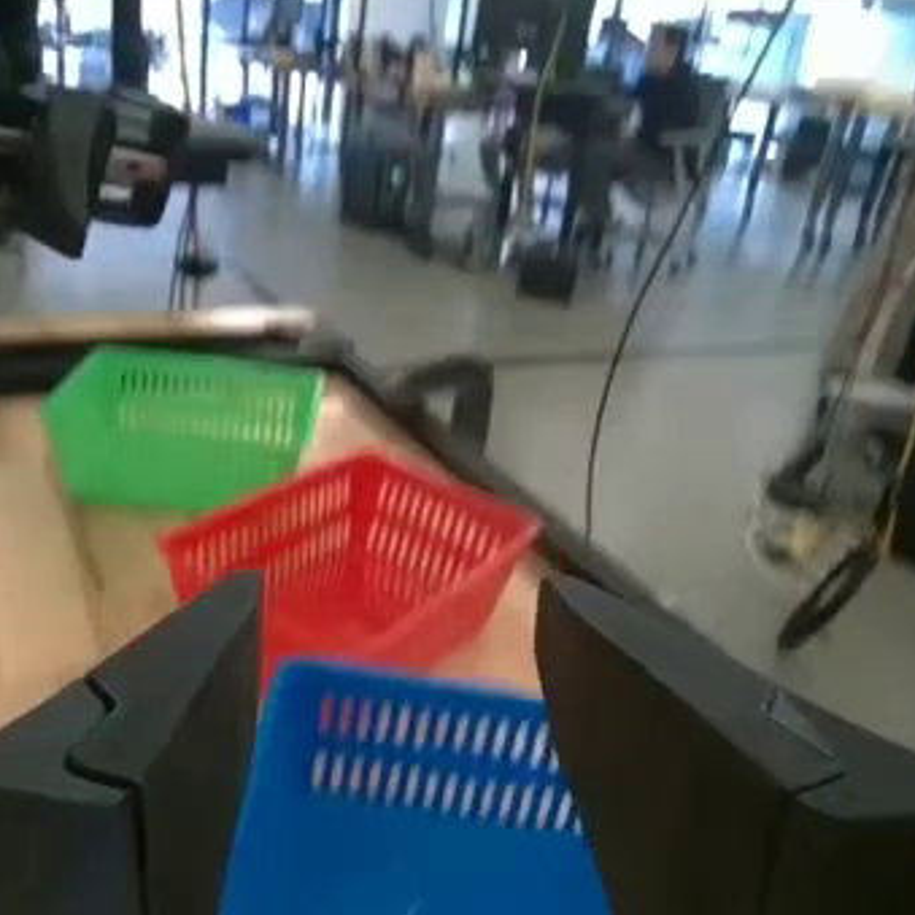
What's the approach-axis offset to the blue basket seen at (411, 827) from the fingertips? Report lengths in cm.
15.3 cm
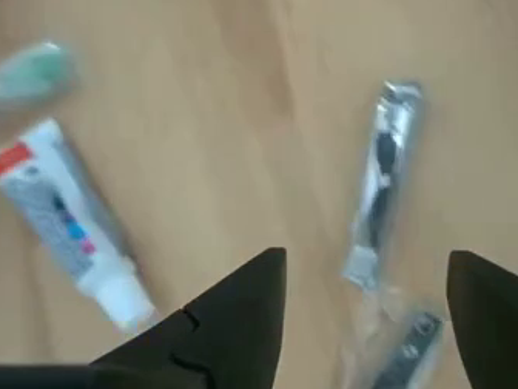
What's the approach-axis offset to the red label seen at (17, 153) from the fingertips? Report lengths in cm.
11.4 cm
